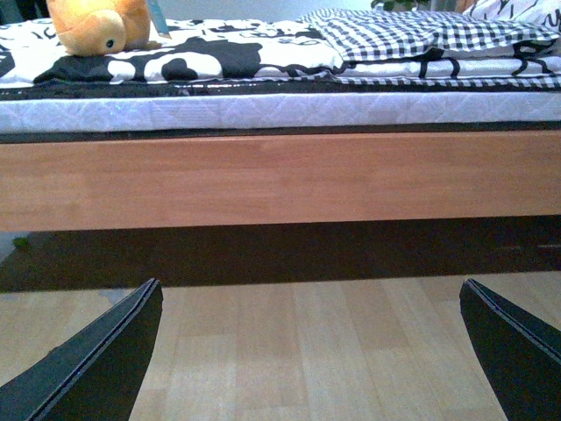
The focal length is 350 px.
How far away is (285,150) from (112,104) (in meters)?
0.306

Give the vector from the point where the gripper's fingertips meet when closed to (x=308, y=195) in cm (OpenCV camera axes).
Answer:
(4.4, -5.8, 55.5)

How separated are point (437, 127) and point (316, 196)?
0.839 ft

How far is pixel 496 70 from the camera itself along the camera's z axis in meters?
0.649

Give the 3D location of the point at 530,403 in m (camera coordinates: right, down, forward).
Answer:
(0.056, 0.042, 0.077)

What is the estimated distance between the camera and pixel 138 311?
8.5cm

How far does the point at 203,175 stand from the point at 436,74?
47.0 cm

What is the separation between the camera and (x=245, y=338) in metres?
0.778

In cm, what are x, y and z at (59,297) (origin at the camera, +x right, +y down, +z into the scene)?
(-54.5, 20.6, 85.3)

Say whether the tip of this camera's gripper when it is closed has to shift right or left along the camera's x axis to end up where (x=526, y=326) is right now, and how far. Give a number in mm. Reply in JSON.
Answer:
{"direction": "right", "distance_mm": 48}

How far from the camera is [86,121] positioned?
0.596m

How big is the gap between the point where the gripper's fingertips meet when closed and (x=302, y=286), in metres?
0.827

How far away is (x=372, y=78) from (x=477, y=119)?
0.208 metres

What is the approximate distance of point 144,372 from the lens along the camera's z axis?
90 millimetres

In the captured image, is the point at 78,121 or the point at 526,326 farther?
the point at 78,121

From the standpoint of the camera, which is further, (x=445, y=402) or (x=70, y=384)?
(x=445, y=402)

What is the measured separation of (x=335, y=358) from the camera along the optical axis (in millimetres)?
733

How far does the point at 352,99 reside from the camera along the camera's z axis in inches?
24.30

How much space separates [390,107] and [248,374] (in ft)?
1.909

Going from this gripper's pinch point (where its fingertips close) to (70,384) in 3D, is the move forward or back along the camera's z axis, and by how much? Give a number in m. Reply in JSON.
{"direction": "back", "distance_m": 0.037}

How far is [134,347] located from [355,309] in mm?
822

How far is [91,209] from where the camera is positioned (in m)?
0.643

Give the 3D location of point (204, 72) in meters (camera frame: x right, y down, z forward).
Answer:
(-0.135, -0.253, 0.621)

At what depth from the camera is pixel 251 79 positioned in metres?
0.636
